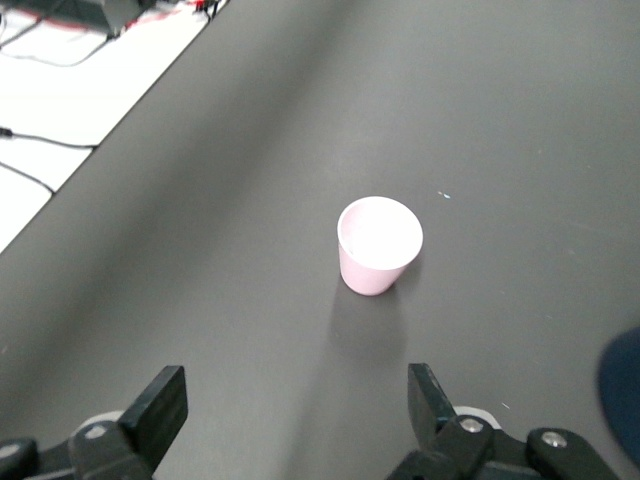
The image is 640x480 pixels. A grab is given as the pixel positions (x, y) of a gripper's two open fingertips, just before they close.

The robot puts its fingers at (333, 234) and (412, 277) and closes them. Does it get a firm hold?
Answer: Yes

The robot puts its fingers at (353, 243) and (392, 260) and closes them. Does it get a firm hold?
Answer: No

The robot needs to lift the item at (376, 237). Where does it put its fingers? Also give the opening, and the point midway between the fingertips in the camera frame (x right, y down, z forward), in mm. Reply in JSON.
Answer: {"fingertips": [[329, 240], [416, 270]], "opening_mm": 90, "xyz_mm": [48, 11, 384]}

